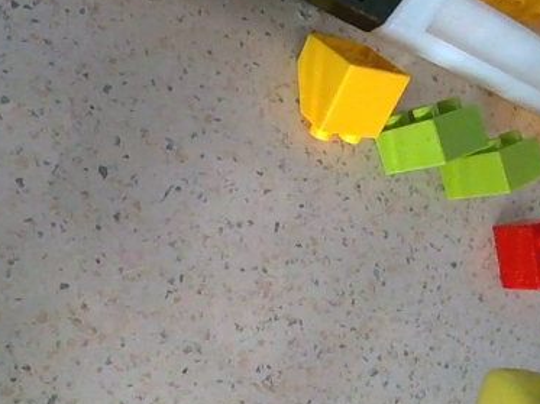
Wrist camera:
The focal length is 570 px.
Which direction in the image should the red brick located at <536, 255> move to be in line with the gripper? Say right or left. left
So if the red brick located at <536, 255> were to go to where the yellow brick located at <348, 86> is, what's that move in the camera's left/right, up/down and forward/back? 0.105 metres to the left, 0.070 metres up, 0.054 metres back
